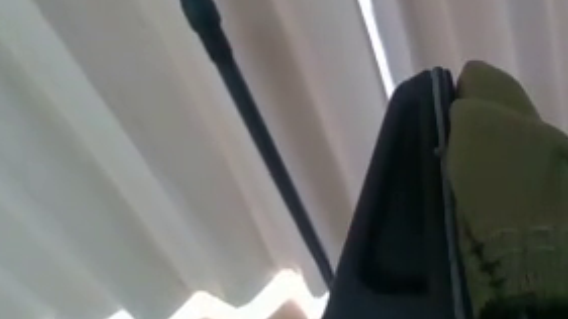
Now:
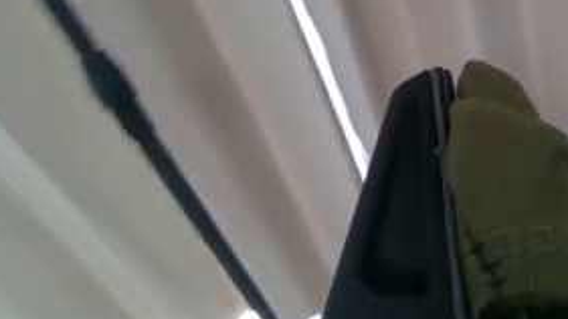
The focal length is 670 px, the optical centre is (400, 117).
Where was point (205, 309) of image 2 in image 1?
[245, 266]
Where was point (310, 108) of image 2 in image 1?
[353, 57]
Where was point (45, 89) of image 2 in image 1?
[122, 37]
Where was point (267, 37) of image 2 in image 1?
out of view
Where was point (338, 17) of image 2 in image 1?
out of view
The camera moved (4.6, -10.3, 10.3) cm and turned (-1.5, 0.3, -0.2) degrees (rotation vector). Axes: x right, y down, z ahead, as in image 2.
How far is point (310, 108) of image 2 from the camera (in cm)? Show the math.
Match in image 1: (353, 57)
Lens distortion: small
Corrected for the turn = (353, 57) rotated by (1.5, -0.3, 0.2) degrees = (350, 39)
Disparity in y = 39 − 108 = -69 px
Pixels from centre = 39 − 117 = -78 px
Depth = (focal length × move down − pixels from centre × move ahead) ÷ disparity = (670 × (-10.3) − (-78) × 10.3) ÷ (-69) = (-6901 − (-803.4)) ÷ (-69) = -6097.6 ÷ (-69) = 88.4 cm
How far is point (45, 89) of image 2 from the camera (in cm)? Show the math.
Match in image 1: (122, 37)
Lens distortion: small
Corrected for the turn = (122, 37) rotated by (1.5, -0.3, 0.2) degrees = (117, 18)
Disparity in x = 117 − 45 = 72 px
Pixels from centre = 117 − 400 = -283 px
Depth = (focal length × move right − pixels from centre × move ahead) ÷ disparity = (670 × 4.6 − (-283) × 10.3) ÷ 72 = (3082 − (-2914.9)) ÷ 72 = 5996.9 ÷ 72 = 83.3 cm
